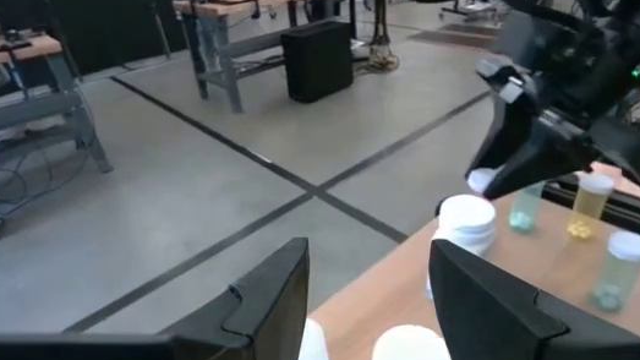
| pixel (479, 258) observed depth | 87 millimeters |
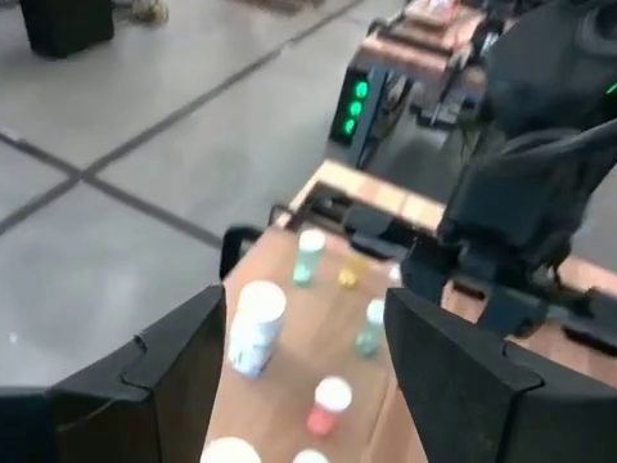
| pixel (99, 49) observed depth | 2963 millimeters |
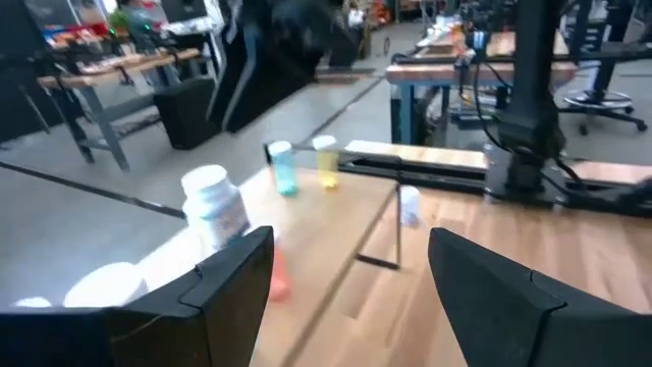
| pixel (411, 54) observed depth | 1796 millimeters |
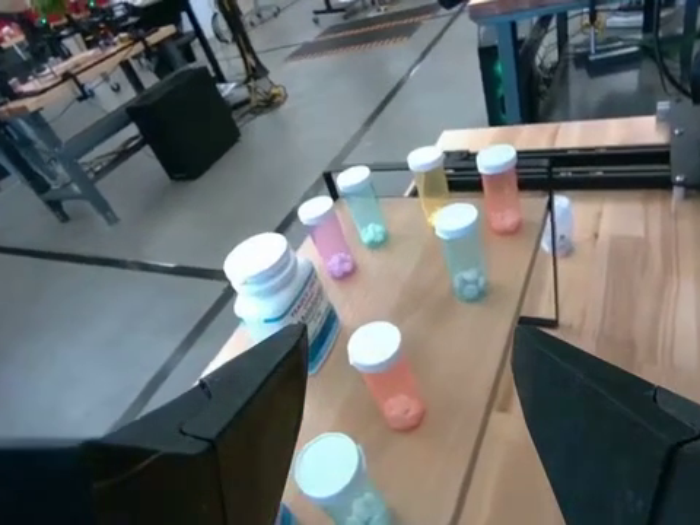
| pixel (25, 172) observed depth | 3218 millimeters |
